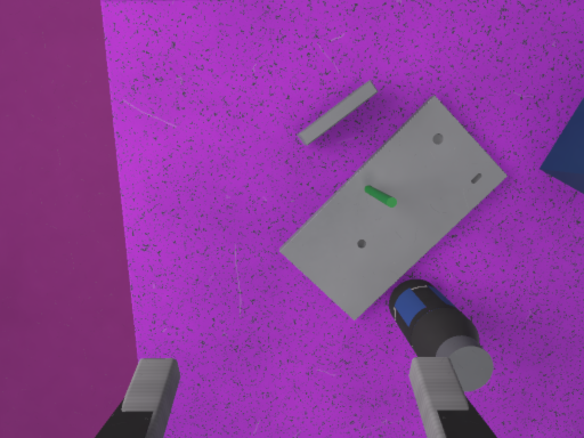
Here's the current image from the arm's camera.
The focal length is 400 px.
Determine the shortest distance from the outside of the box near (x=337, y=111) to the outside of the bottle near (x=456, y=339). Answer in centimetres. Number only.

13.9

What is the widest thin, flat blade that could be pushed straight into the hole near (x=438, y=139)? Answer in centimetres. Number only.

0.8

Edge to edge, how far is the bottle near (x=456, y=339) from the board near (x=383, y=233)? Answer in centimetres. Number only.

0.7

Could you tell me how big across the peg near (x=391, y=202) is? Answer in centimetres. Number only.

0.6

